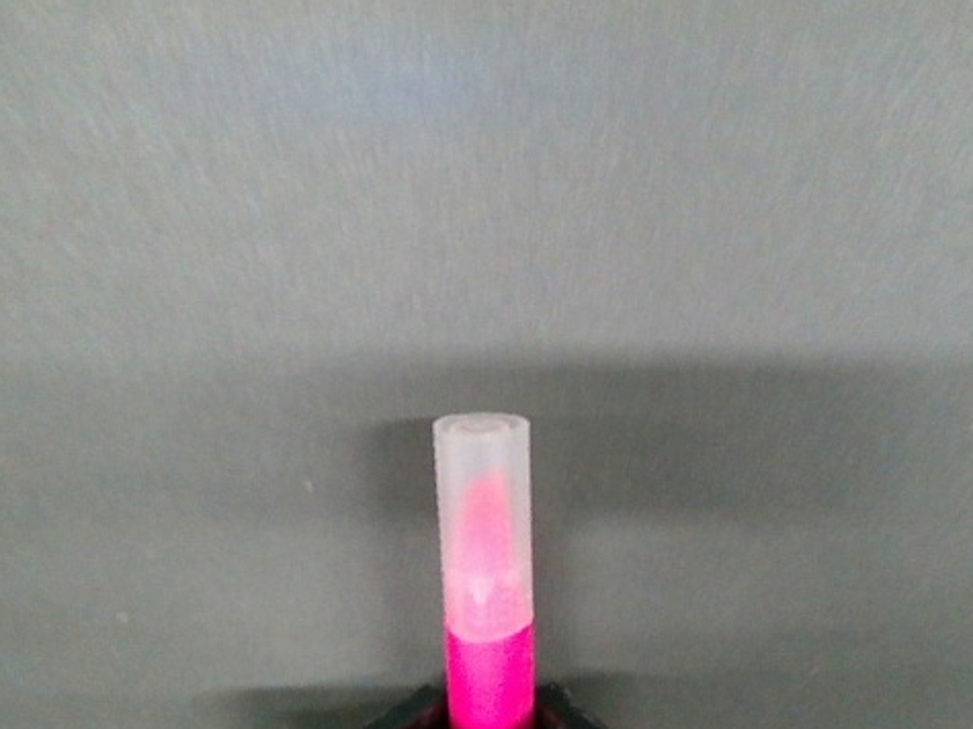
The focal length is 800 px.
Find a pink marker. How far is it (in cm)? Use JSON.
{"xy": [482, 449], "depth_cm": 12.0}
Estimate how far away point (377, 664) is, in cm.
15.1
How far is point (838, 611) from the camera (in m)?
0.154
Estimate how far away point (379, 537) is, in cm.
14.5
